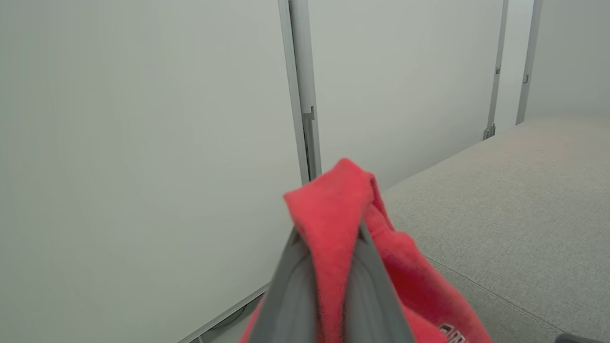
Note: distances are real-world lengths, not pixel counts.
[INFO] Euclidean distance the spot at x=239, y=228 to the spot at x=379, y=143: 50.5 cm
[INFO] the spot at x=526, y=111 camera range: 125.8 cm
[INFO] farther of the spot at x=239, y=228 and the spot at x=606, y=246: the spot at x=239, y=228
[INFO] the spot at x=274, y=67/the spot at x=379, y=143 closer to camera: the spot at x=274, y=67
